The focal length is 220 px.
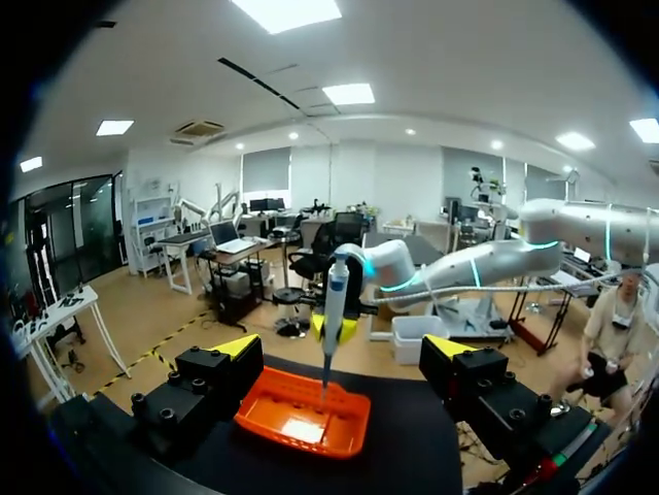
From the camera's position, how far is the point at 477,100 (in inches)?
70.78

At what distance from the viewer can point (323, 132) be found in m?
3.897

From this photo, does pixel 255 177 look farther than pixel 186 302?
Yes

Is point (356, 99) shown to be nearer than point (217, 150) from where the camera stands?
Yes

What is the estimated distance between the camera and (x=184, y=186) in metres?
3.891

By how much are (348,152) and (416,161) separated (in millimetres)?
1586

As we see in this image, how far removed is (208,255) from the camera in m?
1.715

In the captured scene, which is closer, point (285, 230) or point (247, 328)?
point (247, 328)

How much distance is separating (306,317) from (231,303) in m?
0.929

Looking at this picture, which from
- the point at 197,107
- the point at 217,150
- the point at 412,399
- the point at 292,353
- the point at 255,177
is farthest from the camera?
the point at 255,177

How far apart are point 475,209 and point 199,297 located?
5528 mm

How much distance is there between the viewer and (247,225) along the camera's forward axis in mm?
5150

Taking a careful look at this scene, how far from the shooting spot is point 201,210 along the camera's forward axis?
222.0 centimetres

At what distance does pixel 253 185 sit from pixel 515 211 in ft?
19.806

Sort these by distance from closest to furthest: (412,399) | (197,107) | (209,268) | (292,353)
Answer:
(412,399) → (292,353) → (209,268) → (197,107)

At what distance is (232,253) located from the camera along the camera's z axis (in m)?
1.807

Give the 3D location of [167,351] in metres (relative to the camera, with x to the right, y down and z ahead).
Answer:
(-1.571, 0.851, 1.393)

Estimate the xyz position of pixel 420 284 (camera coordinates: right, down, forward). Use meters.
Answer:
(0.189, 0.062, 0.486)

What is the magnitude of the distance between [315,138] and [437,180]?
9.583 feet

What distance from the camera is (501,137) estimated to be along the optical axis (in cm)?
258.7

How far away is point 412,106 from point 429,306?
2755 millimetres

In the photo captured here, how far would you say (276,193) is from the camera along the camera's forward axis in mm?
5548

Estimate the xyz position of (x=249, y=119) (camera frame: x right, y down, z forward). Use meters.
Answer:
(-1.543, -2.373, 2.968)
